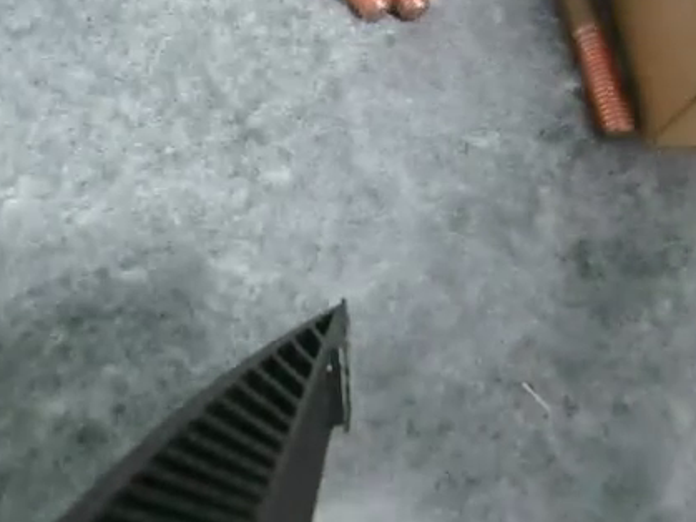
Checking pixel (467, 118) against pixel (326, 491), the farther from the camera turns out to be pixel (467, 118).
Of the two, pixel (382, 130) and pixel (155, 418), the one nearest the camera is pixel (155, 418).
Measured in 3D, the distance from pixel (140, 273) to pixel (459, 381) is 8 cm.
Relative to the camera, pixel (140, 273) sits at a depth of 17 cm.
